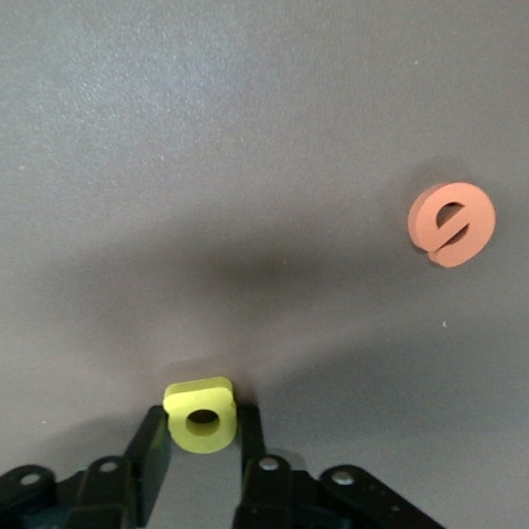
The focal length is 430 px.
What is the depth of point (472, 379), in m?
0.155
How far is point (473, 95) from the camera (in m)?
0.135
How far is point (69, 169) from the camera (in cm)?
13.7
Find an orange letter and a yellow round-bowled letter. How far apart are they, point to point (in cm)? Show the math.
Orange letter: at (453, 224), depth: about 13.7 cm
Yellow round-bowled letter: at (200, 414), depth: about 15.7 cm
Offset in the image plane: about 10.7 cm
Depth offset = 15.7 - 13.7 = 2.0 cm
Total distance = sqrt(offset in the image plane^2 + depth offset^2) = sqrt(10.7^2 + 2.0^2) = 10.9 cm
